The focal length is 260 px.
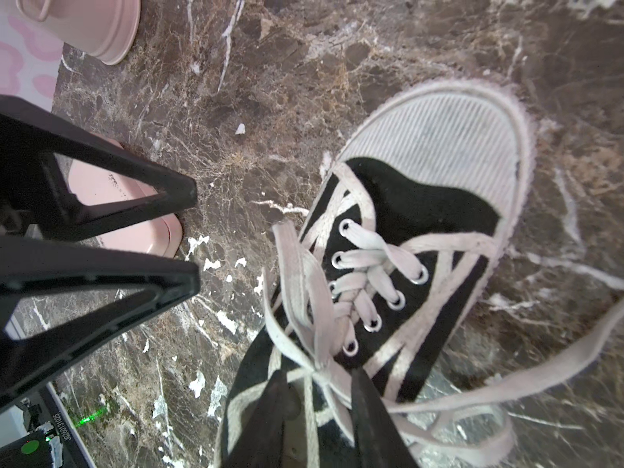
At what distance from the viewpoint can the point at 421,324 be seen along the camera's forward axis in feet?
0.36

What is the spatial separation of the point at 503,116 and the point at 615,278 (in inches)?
3.39

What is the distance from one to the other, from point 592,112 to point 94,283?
0.21 m

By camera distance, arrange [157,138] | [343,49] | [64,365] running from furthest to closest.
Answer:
[157,138] → [343,49] → [64,365]

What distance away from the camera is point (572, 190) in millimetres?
118

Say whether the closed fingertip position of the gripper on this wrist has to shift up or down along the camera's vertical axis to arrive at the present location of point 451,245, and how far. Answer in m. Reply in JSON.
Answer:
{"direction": "up", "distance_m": 0.046}

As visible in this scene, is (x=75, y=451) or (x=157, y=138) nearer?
(x=157, y=138)

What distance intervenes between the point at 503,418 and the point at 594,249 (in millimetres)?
87

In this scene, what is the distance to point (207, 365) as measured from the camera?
0.23m

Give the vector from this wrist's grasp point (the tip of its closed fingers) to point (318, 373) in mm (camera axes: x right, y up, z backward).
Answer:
(1, -3, -15)

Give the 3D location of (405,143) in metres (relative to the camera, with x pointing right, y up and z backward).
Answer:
(0.043, 0.039, -0.119)

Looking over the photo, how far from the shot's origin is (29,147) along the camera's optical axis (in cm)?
11.2

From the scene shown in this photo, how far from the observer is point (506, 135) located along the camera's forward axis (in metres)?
0.10

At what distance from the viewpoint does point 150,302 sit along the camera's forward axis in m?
0.10

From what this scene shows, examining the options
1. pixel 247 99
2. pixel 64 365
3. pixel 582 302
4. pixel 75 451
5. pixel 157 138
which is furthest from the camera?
pixel 75 451

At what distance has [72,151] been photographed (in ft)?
0.39

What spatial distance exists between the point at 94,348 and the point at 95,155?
7.8 centimetres

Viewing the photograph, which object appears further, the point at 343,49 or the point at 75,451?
the point at 75,451

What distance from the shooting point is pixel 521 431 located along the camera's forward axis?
0.416 ft

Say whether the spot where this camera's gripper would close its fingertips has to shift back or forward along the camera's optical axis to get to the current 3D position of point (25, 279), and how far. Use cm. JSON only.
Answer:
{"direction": "back", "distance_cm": 2.4}

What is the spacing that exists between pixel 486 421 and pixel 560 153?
131 mm

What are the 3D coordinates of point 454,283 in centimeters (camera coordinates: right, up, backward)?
(5.9, -1.9, -10.6)

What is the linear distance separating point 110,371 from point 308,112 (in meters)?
0.35

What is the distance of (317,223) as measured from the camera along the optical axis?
137mm

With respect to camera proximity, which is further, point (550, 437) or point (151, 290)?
point (550, 437)

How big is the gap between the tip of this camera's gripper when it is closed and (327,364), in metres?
0.01

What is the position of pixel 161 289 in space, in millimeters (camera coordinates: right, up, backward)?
(-55, -19, -98)
